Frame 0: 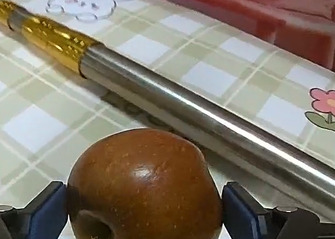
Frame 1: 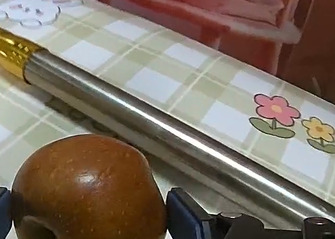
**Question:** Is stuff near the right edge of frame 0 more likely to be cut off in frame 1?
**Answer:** No.

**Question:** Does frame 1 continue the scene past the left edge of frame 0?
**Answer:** No.

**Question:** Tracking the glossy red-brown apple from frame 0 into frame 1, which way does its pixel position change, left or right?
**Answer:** Left.

